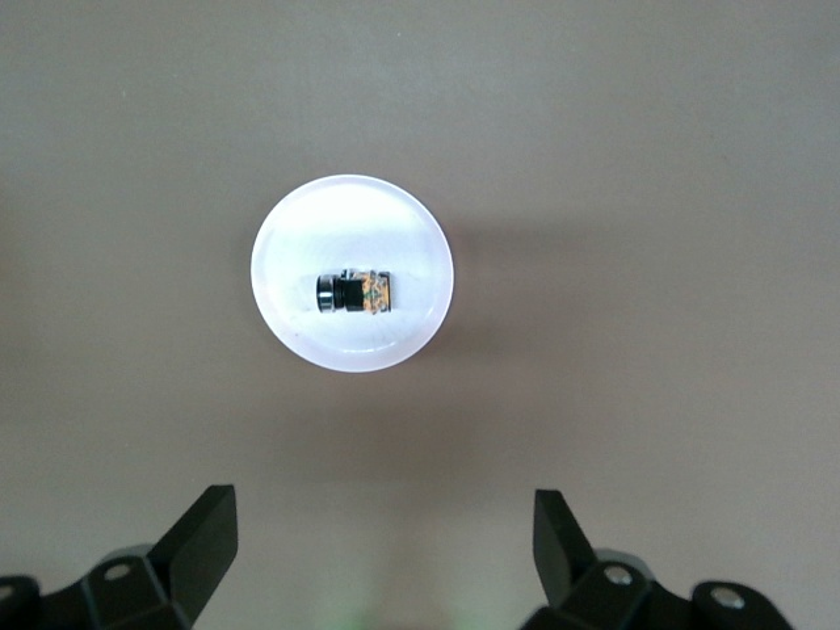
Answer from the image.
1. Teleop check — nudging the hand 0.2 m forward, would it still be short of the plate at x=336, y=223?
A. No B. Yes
B
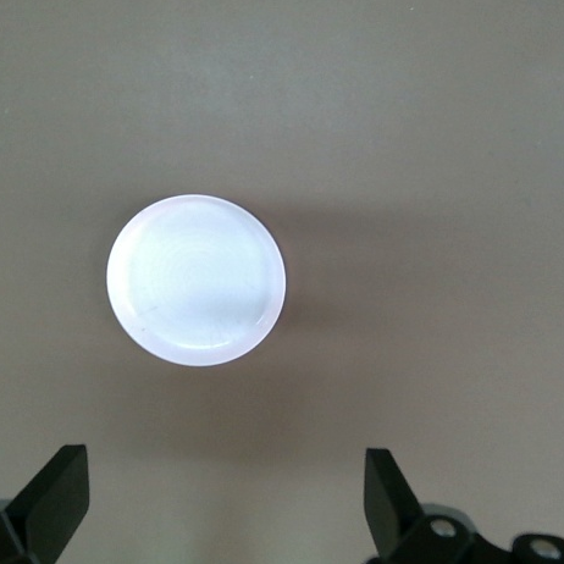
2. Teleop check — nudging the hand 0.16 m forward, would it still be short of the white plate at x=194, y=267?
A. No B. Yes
B
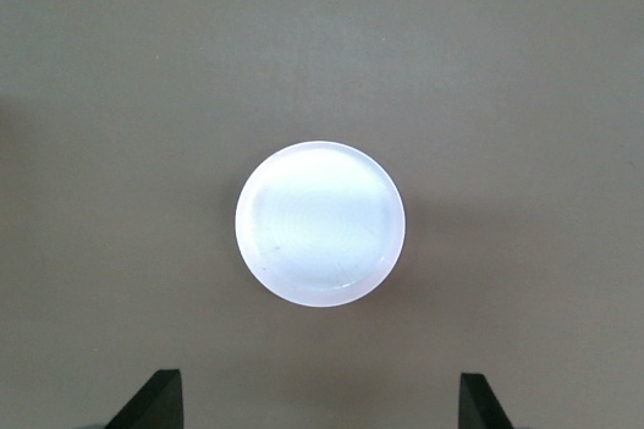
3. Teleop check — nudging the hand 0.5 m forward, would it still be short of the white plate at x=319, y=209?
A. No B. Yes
A
